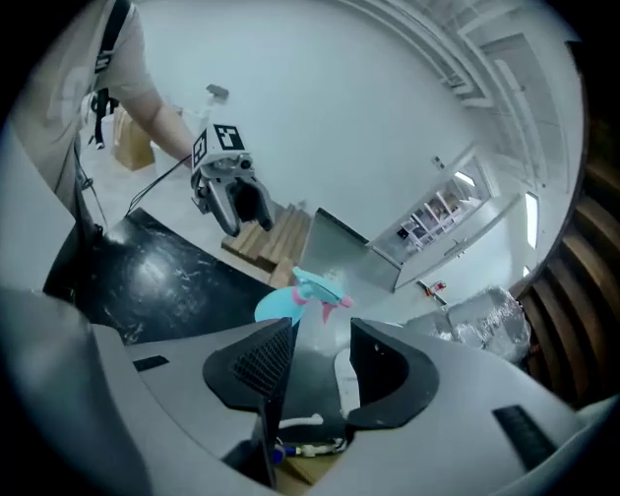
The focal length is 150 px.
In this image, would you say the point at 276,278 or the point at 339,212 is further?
the point at 339,212

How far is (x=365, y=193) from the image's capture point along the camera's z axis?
5.568 ft

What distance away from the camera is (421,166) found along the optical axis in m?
1.332

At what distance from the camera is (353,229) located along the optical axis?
206.4cm

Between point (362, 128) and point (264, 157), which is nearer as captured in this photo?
point (362, 128)

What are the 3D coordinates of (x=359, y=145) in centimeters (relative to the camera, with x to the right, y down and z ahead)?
(52.6, -111.3, 136.3)

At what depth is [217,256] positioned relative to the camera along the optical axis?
1.183 metres

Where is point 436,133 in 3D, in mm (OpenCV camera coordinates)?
(1362, -1261, 1051)

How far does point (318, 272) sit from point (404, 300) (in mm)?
1554

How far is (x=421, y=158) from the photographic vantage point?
50.33 inches

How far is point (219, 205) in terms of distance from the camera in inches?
7.46

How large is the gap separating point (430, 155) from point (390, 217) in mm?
926

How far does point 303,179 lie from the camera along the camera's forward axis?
1729 mm

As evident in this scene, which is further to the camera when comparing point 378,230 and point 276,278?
point 378,230

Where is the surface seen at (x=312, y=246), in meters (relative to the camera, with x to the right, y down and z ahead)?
(0.025, -0.015, 1.487)

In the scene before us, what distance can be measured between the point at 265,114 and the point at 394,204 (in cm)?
187.8

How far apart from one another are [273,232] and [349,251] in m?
0.976

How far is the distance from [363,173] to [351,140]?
1.307ft

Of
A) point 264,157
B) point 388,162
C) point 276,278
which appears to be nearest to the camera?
point 276,278

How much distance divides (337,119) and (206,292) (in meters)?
1.791

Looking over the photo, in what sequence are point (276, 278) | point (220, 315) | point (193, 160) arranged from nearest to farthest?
point (193, 160)
point (220, 315)
point (276, 278)

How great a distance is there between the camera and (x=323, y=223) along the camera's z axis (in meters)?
1.877

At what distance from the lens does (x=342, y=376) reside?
763 millimetres
